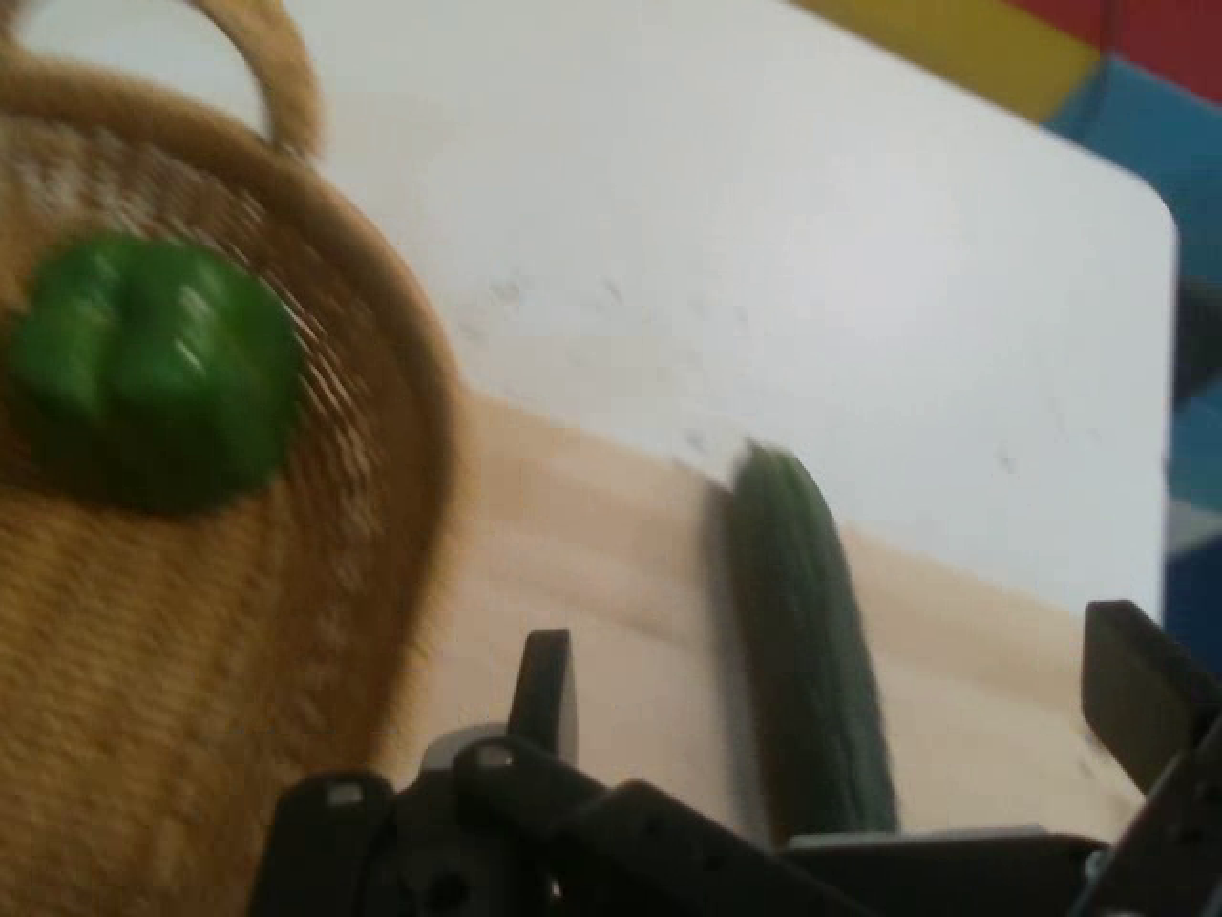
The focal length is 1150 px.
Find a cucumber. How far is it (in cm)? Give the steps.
Pixel: (821, 734)
Edge pixels: (747, 651), (861, 631)
Size in pixels = √((861 - 747)² + (651 - 631)²) = 116 px
Physical size ≈ 4.2 cm
Depth = focal length · physical size / size in pixels = 1150 · 4.2 / 116 = 41.6 cm
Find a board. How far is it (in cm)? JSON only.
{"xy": [587, 535], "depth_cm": 41.4}
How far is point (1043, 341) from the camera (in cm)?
54.9
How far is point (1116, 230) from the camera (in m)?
0.61
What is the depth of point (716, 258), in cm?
50.0
